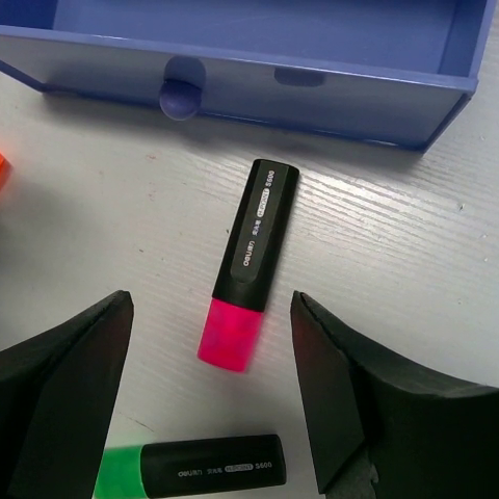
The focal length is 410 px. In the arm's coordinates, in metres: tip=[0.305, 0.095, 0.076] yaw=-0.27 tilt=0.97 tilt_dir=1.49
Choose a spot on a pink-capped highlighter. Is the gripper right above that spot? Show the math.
Pink-capped highlighter: at (248, 261)
Where the gripper would land: (242, 295)
Error right in the picture ≈ 0.003 m
Error up in the picture ≈ 0.016 m
Picture right, in the arm's axes = (cos(yaw), sin(yaw)) = (cos(-0.27), sin(-0.27)) = (0.964, -0.267)
Picture up, in the arm's axes = (-sin(yaw), cos(yaw)) = (0.267, 0.964)
Move = error right × picture right + error up × picture up = 0.003 × (0.964, -0.267) + 0.016 × (0.267, 0.964) = (0.007, 0.015) m
Target = tip + move = (0.305, 0.095) + (0.007, 0.015) = (0.312, 0.110) m
Length of the move = √(0.007² + 0.015²) = 0.017 m
Lined up (within 0.02 m)? 0.017 < 0.02, so yes
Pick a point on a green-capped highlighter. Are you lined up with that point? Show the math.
Green-capped highlighter: at (198, 473)
Where the gripper would land: (242, 295)
Error right in the picture ≈ -0.024 m
Error up in the picture ≈ -0.090 m
Picture right, in the arm's axes = (cos(yaw), sin(yaw)) = (cos(-0.27), sin(-0.27)) = (0.964, -0.267)
Picture up, in the arm's axes = (-sin(yaw), cos(yaw)) = (0.267, 0.964)
Move = error right × picture right + error up × picture up = -0.024 × (0.964, -0.267) + (-0.090) × (0.267, 0.964) = (-0.047, -0.080) m
Target = tip + move = (0.305, 0.095) + (-0.047, -0.080) = (0.258, 0.015) m
Length of the move = √((-0.047)² + (-0.080)²) = 0.093 m
Lined up (within 0.02 m)? 0.093 ≥ 0.02, so no
